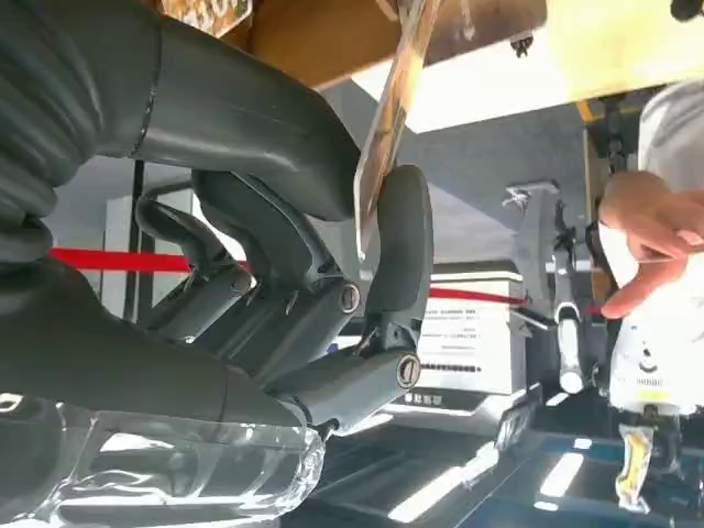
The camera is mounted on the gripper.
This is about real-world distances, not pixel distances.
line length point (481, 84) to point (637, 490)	1.790 meters
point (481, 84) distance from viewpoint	0.499 meters
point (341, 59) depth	0.210 meters
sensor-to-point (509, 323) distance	5.722 meters
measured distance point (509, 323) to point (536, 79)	5.599 meters
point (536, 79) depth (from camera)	0.482 meters
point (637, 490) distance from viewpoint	1.661 meters
